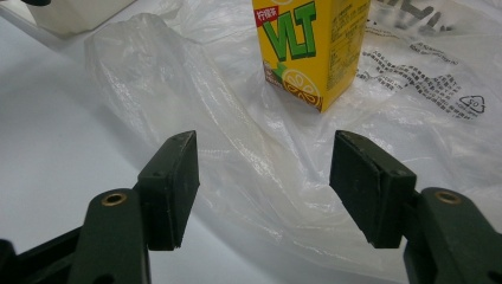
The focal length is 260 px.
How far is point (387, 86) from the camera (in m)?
0.200
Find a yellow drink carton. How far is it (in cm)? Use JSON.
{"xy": [310, 30], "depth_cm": 15.0}
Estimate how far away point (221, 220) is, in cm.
16.9
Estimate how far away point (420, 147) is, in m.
0.165
